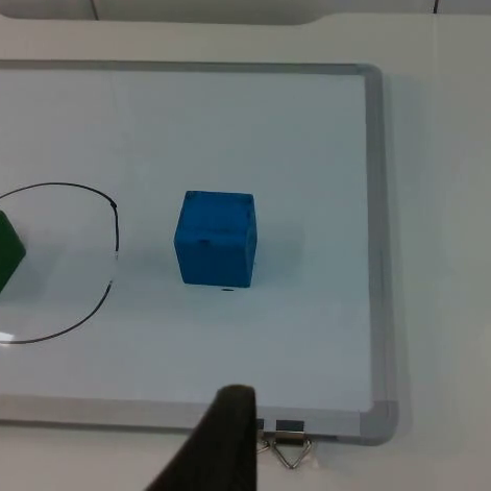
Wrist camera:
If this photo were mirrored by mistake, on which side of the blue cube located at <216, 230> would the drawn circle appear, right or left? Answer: Right
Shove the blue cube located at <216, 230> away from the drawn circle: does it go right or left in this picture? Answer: Right
